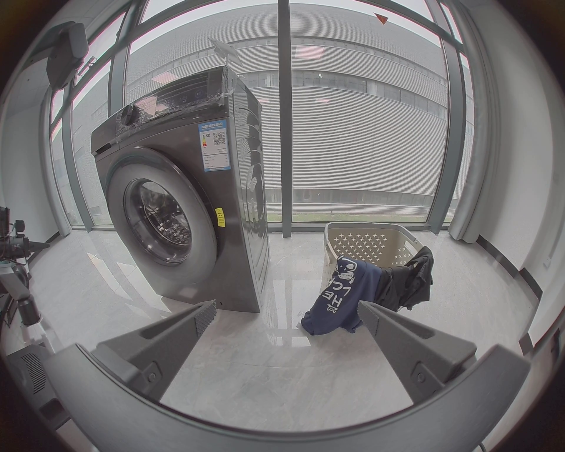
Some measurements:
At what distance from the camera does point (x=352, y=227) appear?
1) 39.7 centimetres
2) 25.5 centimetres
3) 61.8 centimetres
3) 61.8 centimetres

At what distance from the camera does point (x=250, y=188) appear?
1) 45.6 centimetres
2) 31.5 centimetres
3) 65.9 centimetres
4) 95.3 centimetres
1) 45.6 centimetres

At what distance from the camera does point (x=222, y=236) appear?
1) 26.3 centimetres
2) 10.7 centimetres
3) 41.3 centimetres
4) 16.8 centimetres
3) 41.3 centimetres

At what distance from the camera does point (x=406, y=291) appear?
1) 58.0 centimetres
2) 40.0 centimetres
2) 40.0 centimetres

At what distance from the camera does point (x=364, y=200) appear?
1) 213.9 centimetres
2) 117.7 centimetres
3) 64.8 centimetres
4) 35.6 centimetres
2) 117.7 centimetres

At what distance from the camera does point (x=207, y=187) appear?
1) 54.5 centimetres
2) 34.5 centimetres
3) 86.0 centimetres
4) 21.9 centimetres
2) 34.5 centimetres

